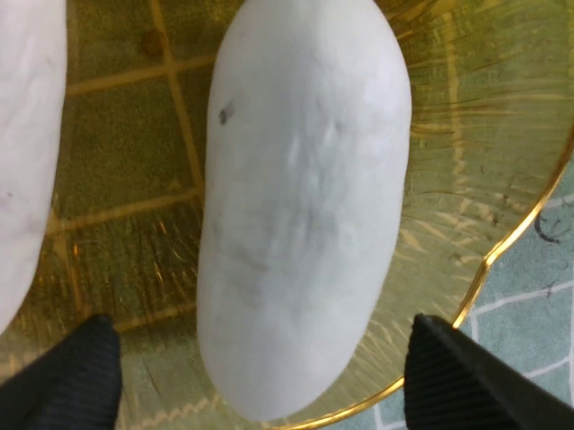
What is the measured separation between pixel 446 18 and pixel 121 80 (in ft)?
0.352

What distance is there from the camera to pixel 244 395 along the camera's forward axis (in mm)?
149

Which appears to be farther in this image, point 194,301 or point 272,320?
point 194,301

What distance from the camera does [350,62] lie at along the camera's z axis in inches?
4.95

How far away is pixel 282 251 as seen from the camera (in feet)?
0.431

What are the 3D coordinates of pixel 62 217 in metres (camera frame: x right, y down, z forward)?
(-0.070, 0.001, 0.164)

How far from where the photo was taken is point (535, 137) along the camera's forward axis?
173 millimetres

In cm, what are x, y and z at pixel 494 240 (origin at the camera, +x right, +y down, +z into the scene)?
(6.5, 0.8, 17.5)

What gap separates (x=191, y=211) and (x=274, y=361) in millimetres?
60

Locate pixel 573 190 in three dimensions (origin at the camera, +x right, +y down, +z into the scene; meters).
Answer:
(0.111, -0.010, 0.218)

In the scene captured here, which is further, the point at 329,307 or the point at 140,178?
the point at 140,178

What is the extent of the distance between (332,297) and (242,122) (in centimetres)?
5.1

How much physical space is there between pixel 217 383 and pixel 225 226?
0.049 m

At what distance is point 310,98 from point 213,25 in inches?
2.28

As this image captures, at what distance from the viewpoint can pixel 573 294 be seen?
235 millimetres

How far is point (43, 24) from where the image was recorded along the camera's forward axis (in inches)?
4.36

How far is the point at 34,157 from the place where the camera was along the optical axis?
117mm

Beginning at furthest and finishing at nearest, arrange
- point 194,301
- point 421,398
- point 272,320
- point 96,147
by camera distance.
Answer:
point 194,301 > point 96,147 > point 272,320 > point 421,398

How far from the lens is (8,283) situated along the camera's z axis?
0.404ft

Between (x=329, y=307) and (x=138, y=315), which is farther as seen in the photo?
(x=138, y=315)

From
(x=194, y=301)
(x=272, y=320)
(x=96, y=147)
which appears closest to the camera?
(x=272, y=320)

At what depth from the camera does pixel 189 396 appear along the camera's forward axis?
0.193 metres

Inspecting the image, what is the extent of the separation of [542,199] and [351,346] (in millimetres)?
76
